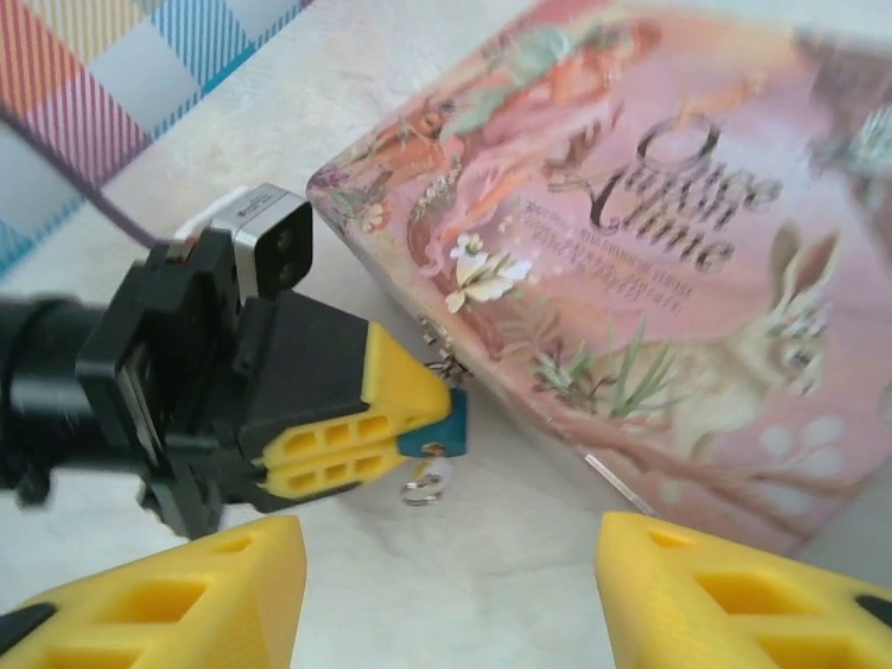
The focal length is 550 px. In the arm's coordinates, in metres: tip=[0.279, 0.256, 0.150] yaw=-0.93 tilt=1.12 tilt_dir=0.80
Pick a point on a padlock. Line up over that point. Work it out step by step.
Padlock: at (438, 439)
Spot straight below the gripper: (574, 646)
Gap right in the picture ≈ -0.028 m
Gap up in the picture ≈ 0.057 m
Picture right, in the arm's axes = (cos(yaw), sin(yaw)) = (cos(-0.93), sin(-0.93)) = (0.598, -0.802)
Picture up, in the arm's axes = (-sin(yaw), cos(yaw)) = (0.802, 0.598)
Move = gap right × picture right + gap up × picture up = -0.028 × (0.598, -0.802) + 0.057 × (0.802, 0.598) = (0.029, 0.057) m
New position = tip + move = (0.279, 0.256) + (0.029, 0.057) = (0.308, 0.313) m
Length of the move = √(0.029² + 0.057²) = 0.064 m
Lined up to begin with (within 0.02 m)? 0.064 ≥ 0.02, so no
